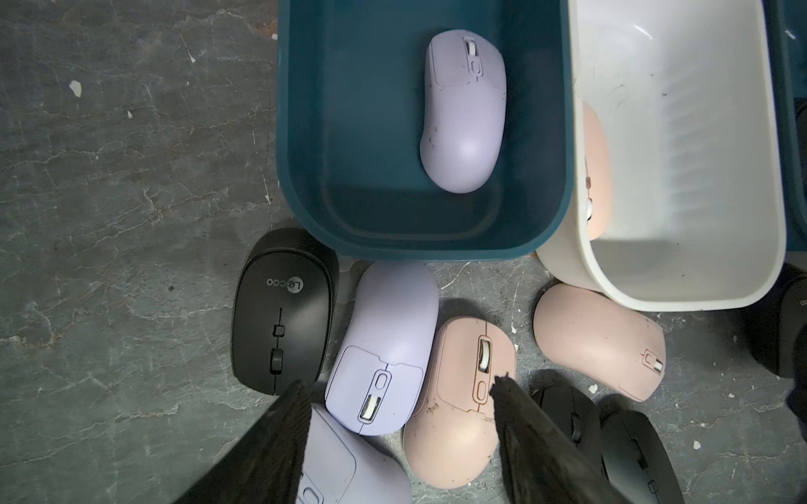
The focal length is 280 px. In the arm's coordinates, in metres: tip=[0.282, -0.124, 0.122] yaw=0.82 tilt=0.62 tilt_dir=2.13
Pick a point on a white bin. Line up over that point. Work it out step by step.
White bin: pixel (671, 67)
Where the gripper would land: (380, 347)
Offset right in the image ~ 0.260 m
Offset up in the image ~ 0.211 m
Image right, in the arm's axes = (cos(yaw), sin(yaw)) = (cos(0.82), sin(0.82)) = (0.682, 0.731)
Image up, in the arm's axes = (-sin(yaw), cos(yaw)) = (-0.731, 0.682)
Move = offset right * image right + offset up * image up = 0.260 * (0.682, 0.731) + 0.211 * (-0.731, 0.682) = (0.023, 0.334) m
Target = tip + move = (0.282, -0.124) + (0.023, 0.334) = (0.305, 0.210) m
Length of the move = sqrt(0.023**2 + 0.334**2) = 0.335 m
Lined up before the move (within 0.02 m)? 0.335 >= 0.02, so no
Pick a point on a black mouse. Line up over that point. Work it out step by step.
Black mouse: pixel (290, 275)
Where the gripper would land: (380, 347)
Offset right in the image ~ -0.053 m
Offset up in the image ~ 0.039 m
Image right, in the arm's axes = (cos(yaw), sin(yaw)) = (cos(0.82), sin(0.82)) = (0.682, 0.731)
Image up, in the arm's axes = (-sin(yaw), cos(yaw)) = (-0.731, 0.682)
Move = offset right * image right + offset up * image up = -0.053 * (0.682, 0.731) + 0.039 * (-0.731, 0.682) = (-0.065, -0.012) m
Target = tip + move = (0.282, -0.124) + (-0.065, -0.012) = (0.217, -0.136) m
Length of the move = sqrt((-0.065)**2 + (-0.012)**2) = 0.066 m
Lined up before the move (within 0.02 m)? 0.066 >= 0.02, so no
